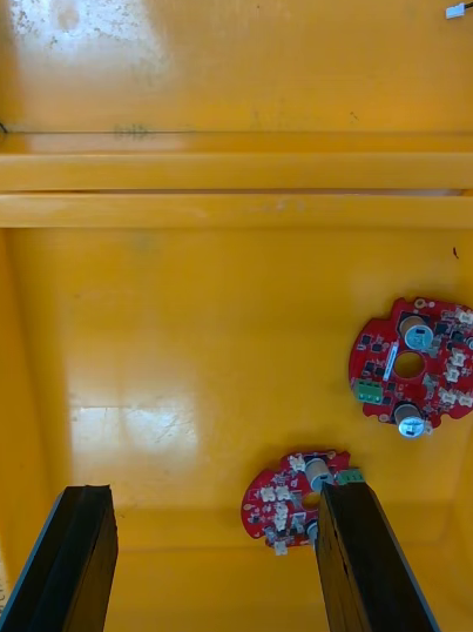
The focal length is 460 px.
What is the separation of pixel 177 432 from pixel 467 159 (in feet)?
0.792

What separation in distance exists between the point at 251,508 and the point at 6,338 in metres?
0.203

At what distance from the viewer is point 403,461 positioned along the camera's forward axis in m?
0.346

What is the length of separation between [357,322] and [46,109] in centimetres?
21.9

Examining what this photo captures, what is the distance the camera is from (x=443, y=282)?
28.8 centimetres

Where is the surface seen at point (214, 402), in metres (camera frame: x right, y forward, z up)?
(-0.015, 0.316, -0.058)

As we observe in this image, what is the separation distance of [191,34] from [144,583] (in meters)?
0.365

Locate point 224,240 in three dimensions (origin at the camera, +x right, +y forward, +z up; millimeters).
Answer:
(-7, 267, 44)

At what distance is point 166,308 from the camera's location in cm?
28.4

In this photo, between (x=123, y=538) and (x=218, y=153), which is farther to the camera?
(x=123, y=538)

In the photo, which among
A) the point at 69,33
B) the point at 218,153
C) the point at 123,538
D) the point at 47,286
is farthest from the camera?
the point at 123,538

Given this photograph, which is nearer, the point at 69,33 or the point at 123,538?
the point at 69,33

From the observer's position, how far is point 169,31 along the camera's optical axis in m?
0.220

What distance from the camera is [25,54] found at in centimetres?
22.0

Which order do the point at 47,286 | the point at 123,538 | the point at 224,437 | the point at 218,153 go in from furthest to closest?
the point at 123,538 → the point at 224,437 → the point at 47,286 → the point at 218,153

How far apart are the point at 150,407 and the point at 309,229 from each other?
6.19 inches

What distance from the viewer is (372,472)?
350mm

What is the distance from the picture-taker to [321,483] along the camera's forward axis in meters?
0.321

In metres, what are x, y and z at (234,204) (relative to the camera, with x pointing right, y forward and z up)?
(-0.001, 0.196, 0.048)

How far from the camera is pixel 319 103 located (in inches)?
9.40

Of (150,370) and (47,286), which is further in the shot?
(150,370)

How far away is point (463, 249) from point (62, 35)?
0.253 m

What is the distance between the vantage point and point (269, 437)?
1.086 feet
